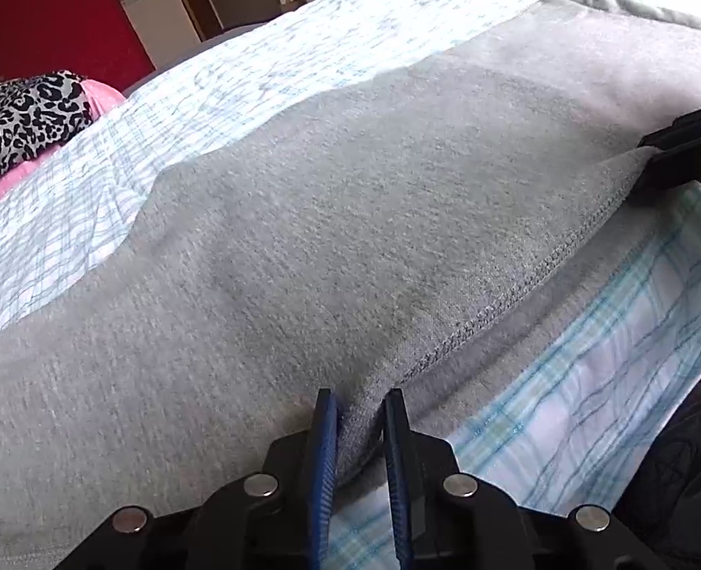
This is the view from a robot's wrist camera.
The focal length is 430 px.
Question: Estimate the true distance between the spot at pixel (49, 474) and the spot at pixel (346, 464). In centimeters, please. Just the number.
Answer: 12.8

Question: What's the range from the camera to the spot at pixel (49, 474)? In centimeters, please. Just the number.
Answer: 13.4

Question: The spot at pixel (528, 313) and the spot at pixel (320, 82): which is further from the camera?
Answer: spot at pixel (320, 82)

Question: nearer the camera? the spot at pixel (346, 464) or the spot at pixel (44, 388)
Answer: spot at pixel (346, 464)

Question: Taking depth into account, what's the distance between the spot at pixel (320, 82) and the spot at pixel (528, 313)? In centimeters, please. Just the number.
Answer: 38.2

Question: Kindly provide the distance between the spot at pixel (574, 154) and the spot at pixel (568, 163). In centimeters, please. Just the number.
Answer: 1.0

